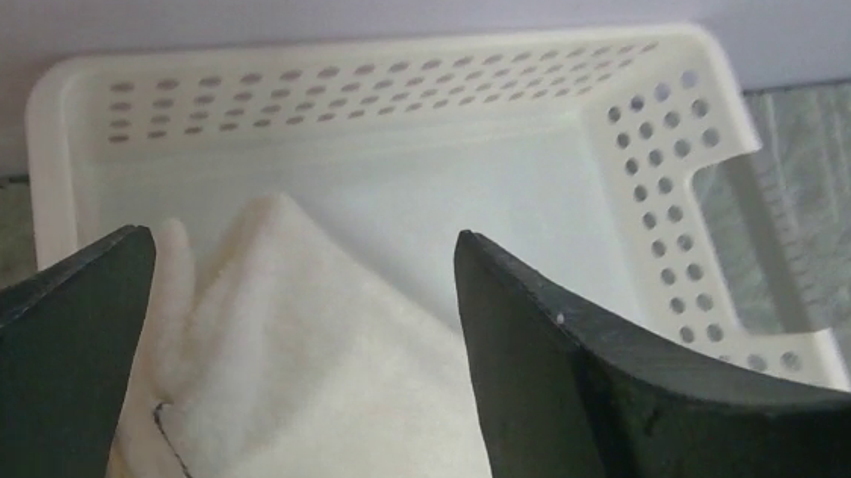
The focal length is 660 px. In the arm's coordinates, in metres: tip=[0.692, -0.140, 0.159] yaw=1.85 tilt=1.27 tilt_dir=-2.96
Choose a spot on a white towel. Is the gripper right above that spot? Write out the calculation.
White towel: at (302, 419)
Where the gripper would land: (234, 302)
Error right in the picture ≈ 0.028 m
Error up in the picture ≈ -0.038 m
Picture right, in the arm's axes = (cos(yaw), sin(yaw)) = (cos(1.85), sin(1.85)) = (-0.276, 0.961)
Picture up, in the arm's axes = (-sin(yaw), cos(yaw)) = (-0.961, -0.276)
Move = error right × picture right + error up × picture up = 0.028 × (-0.276, 0.961) + (-0.038) × (-0.961, -0.276) = (0.029, 0.037) m
New position = tip + move = (0.692, -0.140) + (0.029, 0.037) = (0.721, -0.103) m
Length of the move = √(0.029² + 0.037²) = 0.047 m
Lined up (within 0.02 m)? 0.047 ≥ 0.02, so no
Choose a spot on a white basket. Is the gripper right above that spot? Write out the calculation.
White basket: at (530, 138)
Where the gripper would land: (234, 302)
Error right in the picture ≈ 0.158 m
Error up in the picture ≈ 0.102 m
Picture right, in the arm's axes = (cos(yaw), sin(yaw)) = (cos(1.85), sin(1.85)) = (-0.276, 0.961)
Picture up, in the arm's axes = (-sin(yaw), cos(yaw)) = (-0.961, -0.276)
Move = error right × picture right + error up × picture up = 0.158 × (-0.276, 0.961) + 0.102 × (-0.961, -0.276) = (-0.142, 0.124) m
New position = tip + move = (0.692, -0.140) + (-0.142, 0.124) = (0.550, -0.016) m
Length of the move = √((-0.142)² + 0.124²) = 0.189 m
Lined up (within 0.02 m)? 0.189 ≥ 0.02, so no
